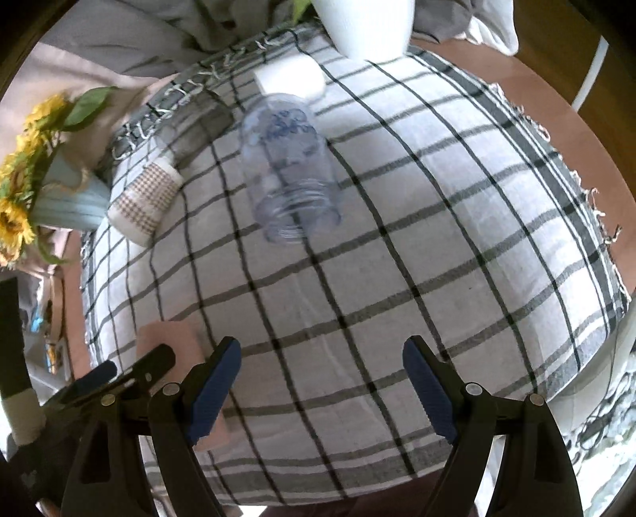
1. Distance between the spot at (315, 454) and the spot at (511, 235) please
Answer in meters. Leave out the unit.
0.239
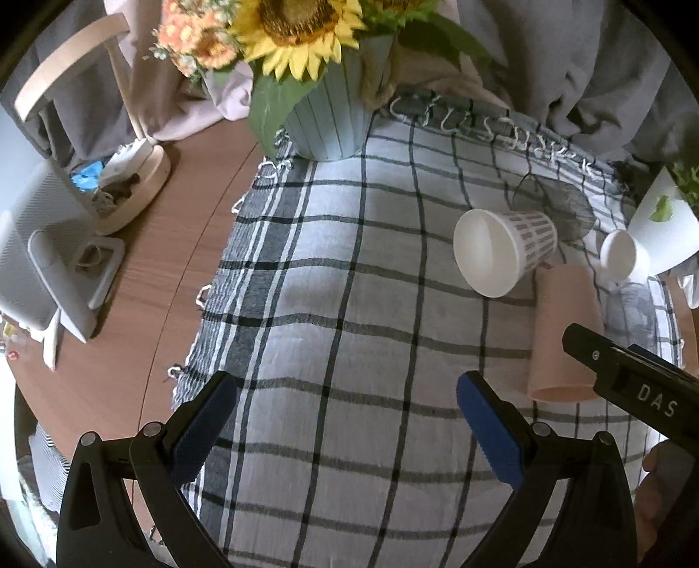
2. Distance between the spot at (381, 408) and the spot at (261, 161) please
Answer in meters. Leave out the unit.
0.320
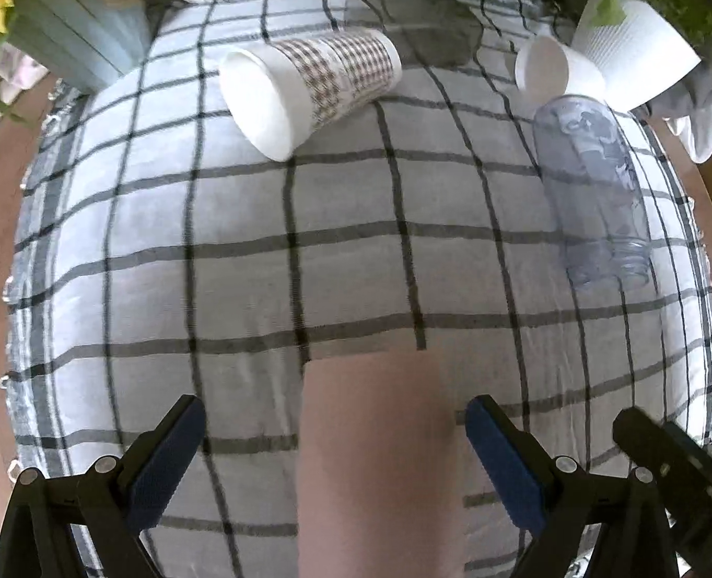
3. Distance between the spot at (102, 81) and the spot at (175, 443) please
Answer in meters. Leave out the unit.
0.324
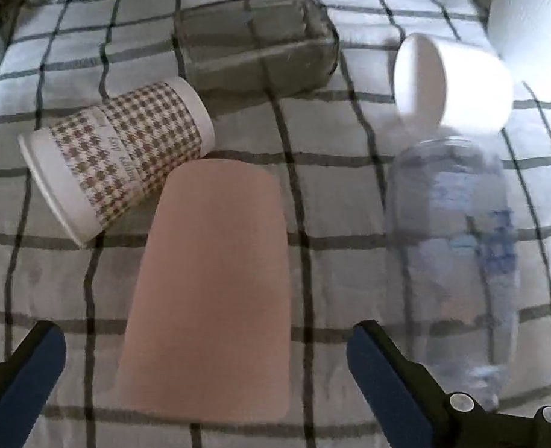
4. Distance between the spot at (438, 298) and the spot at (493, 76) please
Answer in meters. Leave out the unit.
0.141
